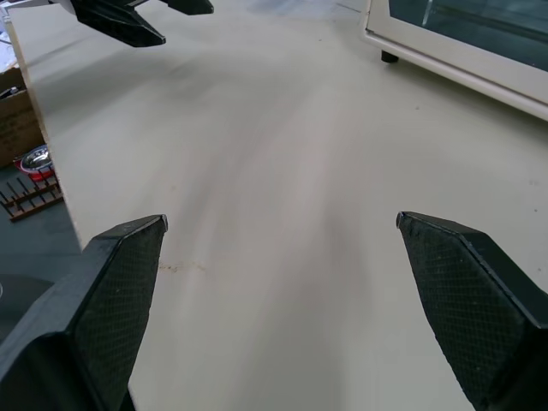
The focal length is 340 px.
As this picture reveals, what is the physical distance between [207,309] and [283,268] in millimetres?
45

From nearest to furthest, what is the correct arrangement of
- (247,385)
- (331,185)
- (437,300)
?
(437,300) < (247,385) < (331,185)

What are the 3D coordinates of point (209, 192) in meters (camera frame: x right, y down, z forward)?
(-0.039, -0.008, 0.222)

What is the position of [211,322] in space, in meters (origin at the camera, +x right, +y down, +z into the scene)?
(-0.028, 0.057, 0.163)

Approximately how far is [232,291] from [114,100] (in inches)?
9.02

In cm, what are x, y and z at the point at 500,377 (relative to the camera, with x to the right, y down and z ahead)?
(4.2, 3.2, 6.1)

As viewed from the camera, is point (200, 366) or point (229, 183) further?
point (229, 183)

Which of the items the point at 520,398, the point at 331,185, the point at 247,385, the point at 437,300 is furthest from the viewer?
the point at 331,185

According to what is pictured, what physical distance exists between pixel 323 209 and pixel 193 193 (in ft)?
0.279

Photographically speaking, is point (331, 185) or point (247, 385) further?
point (331, 185)

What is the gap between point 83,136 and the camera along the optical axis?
0.903 feet

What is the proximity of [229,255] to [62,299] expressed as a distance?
130mm

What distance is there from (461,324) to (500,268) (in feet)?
0.049

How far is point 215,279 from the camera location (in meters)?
0.179

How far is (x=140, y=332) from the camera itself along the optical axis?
0.265 feet

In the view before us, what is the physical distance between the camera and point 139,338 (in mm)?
79

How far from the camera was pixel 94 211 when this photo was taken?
8.60 inches

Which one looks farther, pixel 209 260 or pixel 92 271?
pixel 209 260

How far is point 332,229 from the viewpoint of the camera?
0.643ft

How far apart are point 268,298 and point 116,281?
11.2 centimetres

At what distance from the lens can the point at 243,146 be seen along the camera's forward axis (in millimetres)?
250

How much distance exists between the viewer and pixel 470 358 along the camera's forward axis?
6.9cm

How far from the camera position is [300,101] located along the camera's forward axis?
288 millimetres
